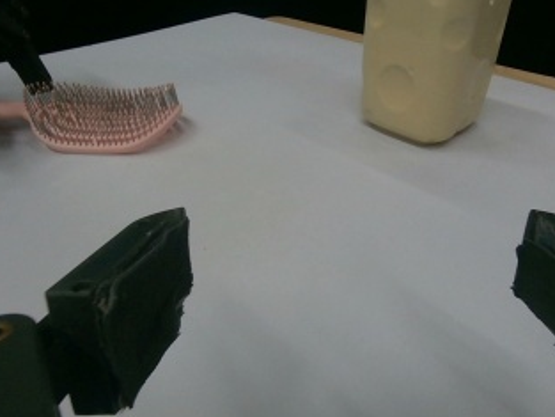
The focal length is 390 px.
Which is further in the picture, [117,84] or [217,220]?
[117,84]

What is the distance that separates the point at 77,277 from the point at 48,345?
0.44 inches

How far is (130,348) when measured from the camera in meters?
0.07

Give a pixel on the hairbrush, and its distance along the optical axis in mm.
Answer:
[105, 119], 323 mm

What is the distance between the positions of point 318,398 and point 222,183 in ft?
0.53

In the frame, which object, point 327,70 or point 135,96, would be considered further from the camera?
point 327,70

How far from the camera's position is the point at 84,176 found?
288 millimetres

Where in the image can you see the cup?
(429, 62)

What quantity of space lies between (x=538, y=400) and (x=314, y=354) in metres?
0.09

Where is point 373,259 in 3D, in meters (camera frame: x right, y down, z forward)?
(0.051, 0.027, 0.202)

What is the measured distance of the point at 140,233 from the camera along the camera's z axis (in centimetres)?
7.9

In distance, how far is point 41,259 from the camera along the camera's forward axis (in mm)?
224

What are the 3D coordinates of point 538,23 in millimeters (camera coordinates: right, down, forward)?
(950, -675, 1312)

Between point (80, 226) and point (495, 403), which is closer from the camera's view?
point (495, 403)

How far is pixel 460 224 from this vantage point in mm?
219

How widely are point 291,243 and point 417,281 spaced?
7.0 centimetres

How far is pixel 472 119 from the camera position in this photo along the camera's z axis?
29.5 centimetres

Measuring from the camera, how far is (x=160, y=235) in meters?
0.08

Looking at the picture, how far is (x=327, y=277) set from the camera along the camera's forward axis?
0.20m
